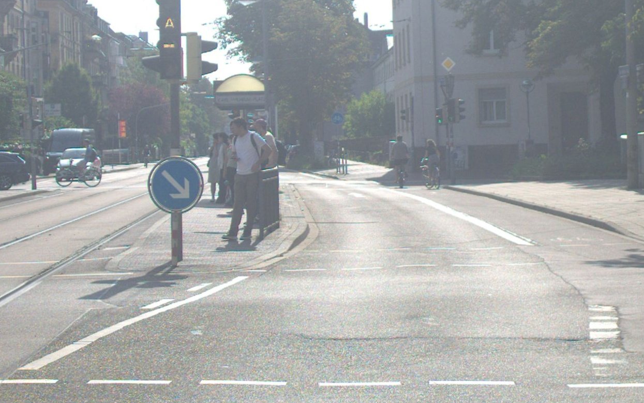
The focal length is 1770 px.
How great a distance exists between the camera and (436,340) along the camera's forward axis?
13355mm

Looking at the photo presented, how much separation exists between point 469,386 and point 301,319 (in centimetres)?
413

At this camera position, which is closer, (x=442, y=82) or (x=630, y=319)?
(x=630, y=319)

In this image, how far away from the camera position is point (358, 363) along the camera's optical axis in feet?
39.5

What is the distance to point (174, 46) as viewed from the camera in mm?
21436

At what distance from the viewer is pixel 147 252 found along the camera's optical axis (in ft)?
75.9

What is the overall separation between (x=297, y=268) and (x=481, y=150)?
182 feet

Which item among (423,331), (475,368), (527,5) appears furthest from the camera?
(527,5)

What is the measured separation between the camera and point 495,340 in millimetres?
13353

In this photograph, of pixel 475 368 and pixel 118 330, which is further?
pixel 118 330

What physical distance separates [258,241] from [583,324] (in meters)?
11.2

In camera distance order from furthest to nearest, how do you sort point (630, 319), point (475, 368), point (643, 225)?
point (643, 225) > point (630, 319) > point (475, 368)

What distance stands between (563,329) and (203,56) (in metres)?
8.67

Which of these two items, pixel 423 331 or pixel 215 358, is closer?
pixel 215 358

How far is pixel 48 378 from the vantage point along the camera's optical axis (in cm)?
1122

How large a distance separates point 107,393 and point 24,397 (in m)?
0.49

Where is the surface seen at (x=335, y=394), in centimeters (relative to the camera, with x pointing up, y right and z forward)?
(-113, 8, 1043)

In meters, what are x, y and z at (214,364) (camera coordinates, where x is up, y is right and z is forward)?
(-1.08, -0.72, 11.90)

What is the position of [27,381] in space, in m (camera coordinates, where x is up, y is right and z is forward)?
(-1.12, -1.84, 11.12)

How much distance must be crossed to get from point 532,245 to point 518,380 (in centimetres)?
1461

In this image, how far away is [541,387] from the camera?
10.8 metres

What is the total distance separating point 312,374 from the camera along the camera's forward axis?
1149cm

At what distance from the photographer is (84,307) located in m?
16.1
